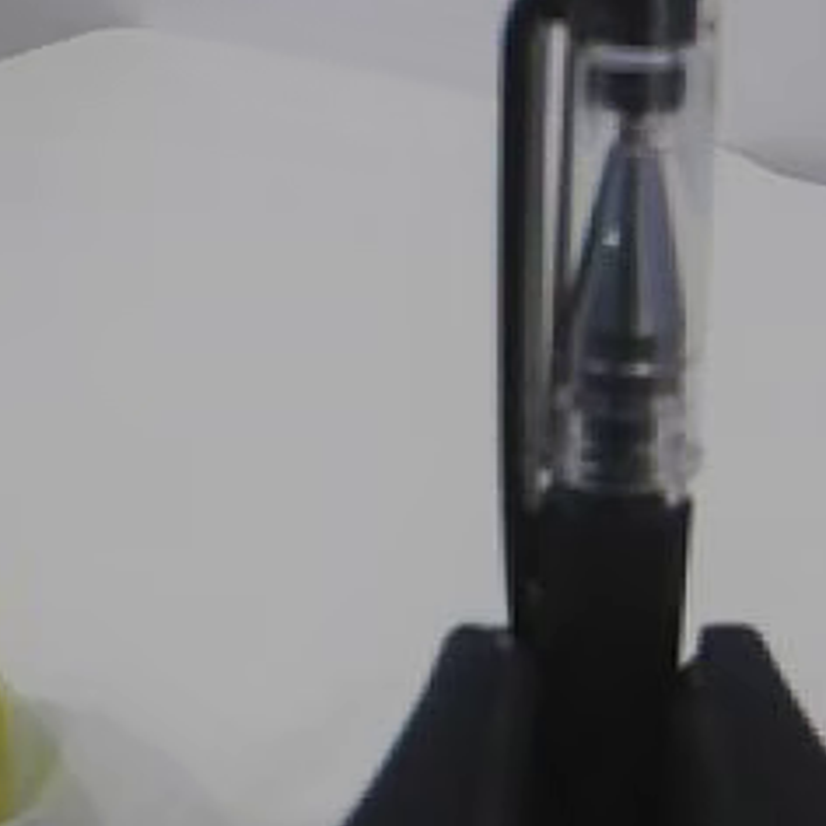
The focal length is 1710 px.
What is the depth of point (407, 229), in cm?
78.1
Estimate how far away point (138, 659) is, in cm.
48.5
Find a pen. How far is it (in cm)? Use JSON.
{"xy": [614, 29], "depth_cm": 10.5}
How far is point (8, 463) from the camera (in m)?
0.578
